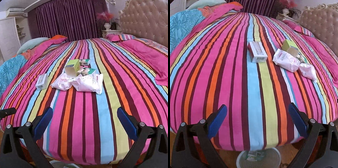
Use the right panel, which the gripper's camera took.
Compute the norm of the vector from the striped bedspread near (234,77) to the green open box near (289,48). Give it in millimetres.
238mm

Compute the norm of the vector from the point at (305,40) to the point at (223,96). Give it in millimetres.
933mm

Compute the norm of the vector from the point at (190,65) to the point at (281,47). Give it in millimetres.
398mm

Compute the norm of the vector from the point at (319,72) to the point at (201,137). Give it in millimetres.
516mm

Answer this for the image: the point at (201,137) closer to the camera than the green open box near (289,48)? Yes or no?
yes

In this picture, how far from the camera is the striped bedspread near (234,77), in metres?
0.204m

